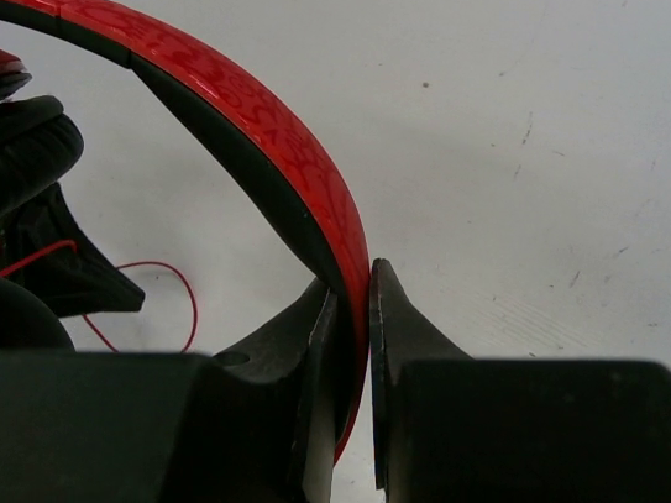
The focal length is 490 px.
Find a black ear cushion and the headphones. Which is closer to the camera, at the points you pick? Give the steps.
Black ear cushion: at (32, 160), depth ≈ 12.4 cm
Headphones: at (234, 115), depth ≈ 9.9 cm
Depths: 9.9 < 12.4
Closer to the camera: headphones
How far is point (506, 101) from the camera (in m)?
0.450
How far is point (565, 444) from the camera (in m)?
0.031
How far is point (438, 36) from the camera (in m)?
0.491
